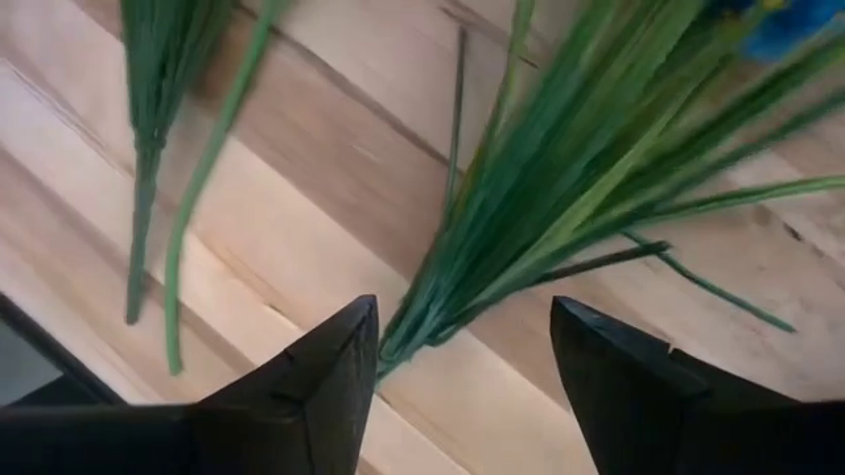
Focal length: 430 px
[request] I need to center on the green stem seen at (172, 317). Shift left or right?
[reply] Hmm, left.
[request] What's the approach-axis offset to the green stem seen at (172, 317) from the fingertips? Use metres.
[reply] Roughly 0.08 m ahead of the tips.
